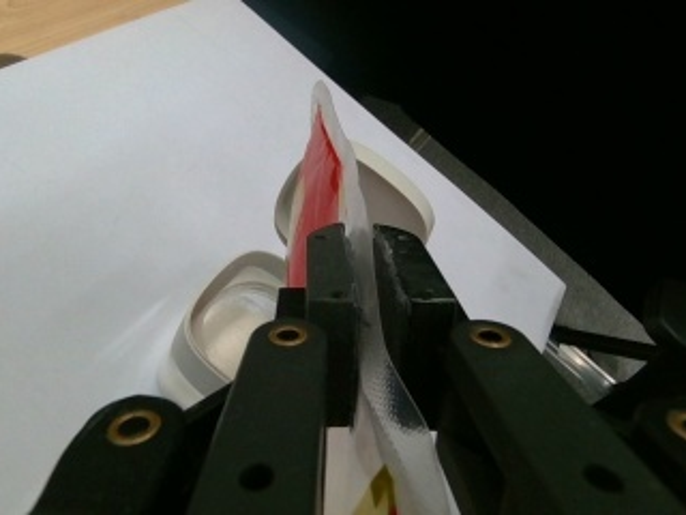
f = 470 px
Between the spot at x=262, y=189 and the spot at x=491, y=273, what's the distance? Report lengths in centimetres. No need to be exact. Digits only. 24
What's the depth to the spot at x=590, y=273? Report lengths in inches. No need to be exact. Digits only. 52
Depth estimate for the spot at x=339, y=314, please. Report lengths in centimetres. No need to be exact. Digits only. 8
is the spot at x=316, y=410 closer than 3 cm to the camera no
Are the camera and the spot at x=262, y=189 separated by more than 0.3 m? yes
